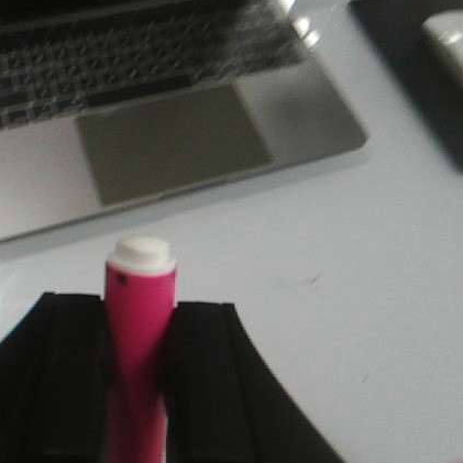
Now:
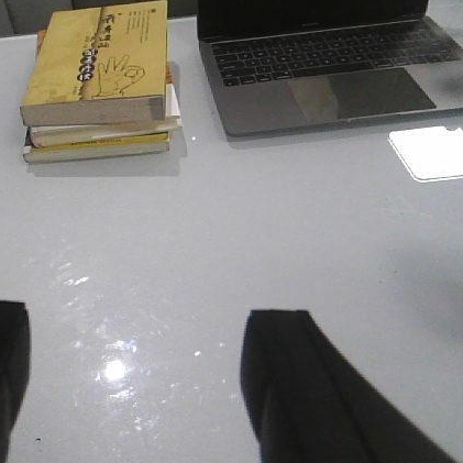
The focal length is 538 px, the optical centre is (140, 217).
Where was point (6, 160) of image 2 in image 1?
out of view
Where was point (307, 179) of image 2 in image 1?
hidden
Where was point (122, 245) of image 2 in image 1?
out of view
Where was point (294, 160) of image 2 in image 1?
[85, 277]
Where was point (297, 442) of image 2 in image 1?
on the gripper
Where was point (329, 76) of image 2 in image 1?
[134, 105]
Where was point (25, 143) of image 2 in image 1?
out of view
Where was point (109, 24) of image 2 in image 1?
out of view
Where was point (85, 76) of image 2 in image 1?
out of view
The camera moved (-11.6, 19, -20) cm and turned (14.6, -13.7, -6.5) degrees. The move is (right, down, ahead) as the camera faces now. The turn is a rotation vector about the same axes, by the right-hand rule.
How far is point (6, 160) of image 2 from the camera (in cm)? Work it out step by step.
In image 1: out of view, so can't triangulate
Depth by eye ≈ 58.5 cm
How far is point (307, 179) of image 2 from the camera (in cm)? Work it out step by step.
In image 1: hidden, so can't triangulate
Depth by eye ≈ 52.3 cm
